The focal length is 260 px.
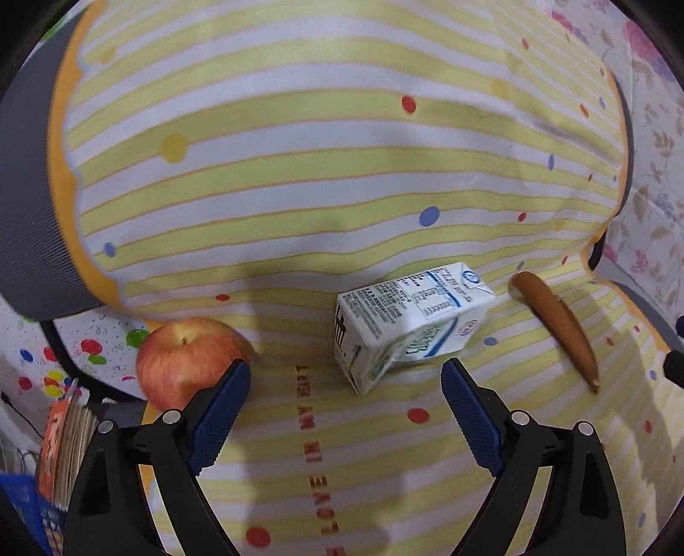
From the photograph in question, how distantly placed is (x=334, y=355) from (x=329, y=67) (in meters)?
0.173

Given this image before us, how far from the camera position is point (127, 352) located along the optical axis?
1.015 ft

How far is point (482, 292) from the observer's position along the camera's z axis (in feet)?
0.527

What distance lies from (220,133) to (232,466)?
182mm

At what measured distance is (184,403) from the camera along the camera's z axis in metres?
0.125

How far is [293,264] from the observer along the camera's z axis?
0.466 ft

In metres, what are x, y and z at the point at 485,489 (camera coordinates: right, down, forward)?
(0.080, 0.112, 0.101)

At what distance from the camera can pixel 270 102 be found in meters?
0.088

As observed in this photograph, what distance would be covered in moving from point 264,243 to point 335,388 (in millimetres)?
110

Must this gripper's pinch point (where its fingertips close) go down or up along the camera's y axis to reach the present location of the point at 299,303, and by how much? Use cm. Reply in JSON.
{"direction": "up", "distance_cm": 2.7}

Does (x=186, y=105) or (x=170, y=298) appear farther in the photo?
(x=170, y=298)

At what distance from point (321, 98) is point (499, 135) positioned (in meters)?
0.111

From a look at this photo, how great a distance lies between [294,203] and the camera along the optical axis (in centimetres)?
11.7

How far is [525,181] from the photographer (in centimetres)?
15.0

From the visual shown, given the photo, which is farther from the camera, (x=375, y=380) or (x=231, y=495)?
(x=375, y=380)

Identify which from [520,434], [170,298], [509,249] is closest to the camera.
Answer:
[520,434]

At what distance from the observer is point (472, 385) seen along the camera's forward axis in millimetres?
86

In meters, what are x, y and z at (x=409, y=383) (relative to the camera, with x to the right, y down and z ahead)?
(0.047, 0.066, 0.177)

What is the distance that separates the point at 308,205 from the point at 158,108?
0.300ft

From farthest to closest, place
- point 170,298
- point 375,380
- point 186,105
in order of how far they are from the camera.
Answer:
point 375,380 > point 170,298 > point 186,105

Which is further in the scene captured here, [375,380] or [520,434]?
[375,380]

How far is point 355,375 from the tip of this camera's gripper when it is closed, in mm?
34

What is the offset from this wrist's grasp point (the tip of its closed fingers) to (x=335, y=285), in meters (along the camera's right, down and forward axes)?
(-0.005, -0.038, 0.024)

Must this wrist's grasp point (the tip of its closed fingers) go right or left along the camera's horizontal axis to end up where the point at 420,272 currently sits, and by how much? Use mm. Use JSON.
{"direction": "right", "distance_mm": 50}

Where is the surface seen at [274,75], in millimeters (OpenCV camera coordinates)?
(-29, -92, 81)

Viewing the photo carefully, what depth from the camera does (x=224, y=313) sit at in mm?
164

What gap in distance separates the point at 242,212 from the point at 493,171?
0.152m
